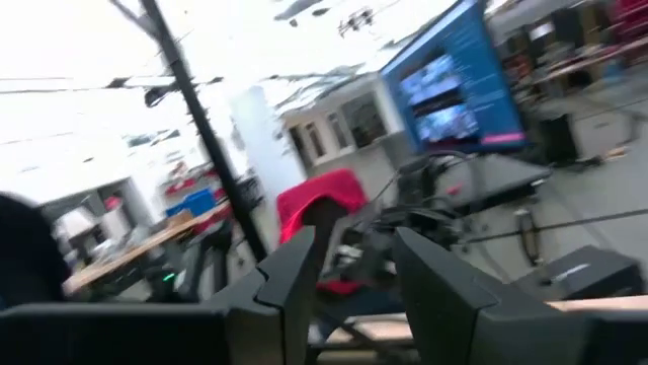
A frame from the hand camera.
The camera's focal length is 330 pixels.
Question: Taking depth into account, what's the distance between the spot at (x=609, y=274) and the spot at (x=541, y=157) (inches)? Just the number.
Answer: 100.8

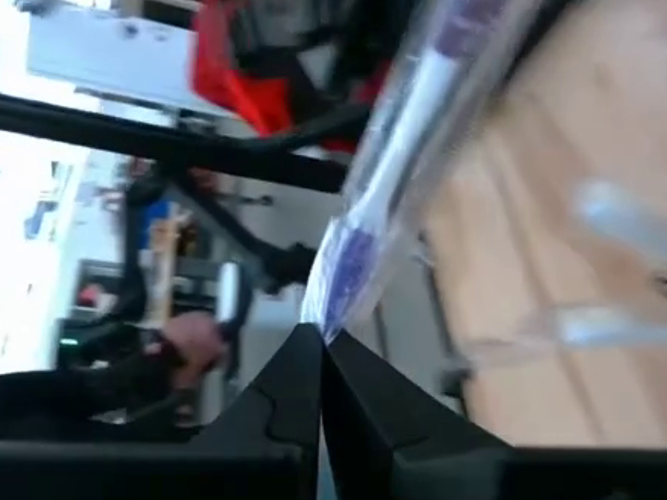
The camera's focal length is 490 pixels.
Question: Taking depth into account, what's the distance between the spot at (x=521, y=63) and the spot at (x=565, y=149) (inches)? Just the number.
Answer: 5.1

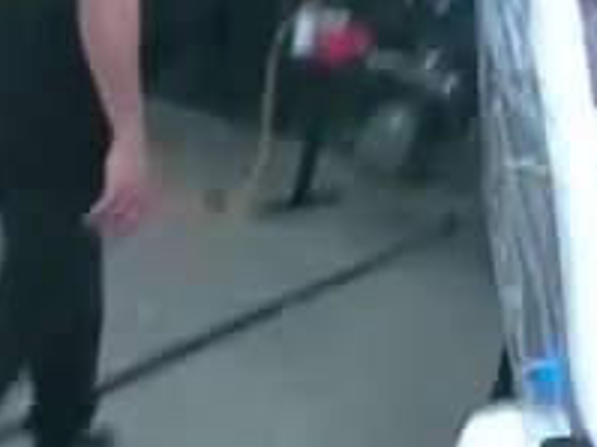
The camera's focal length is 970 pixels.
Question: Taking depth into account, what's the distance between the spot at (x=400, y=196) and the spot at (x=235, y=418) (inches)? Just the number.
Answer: 98.6

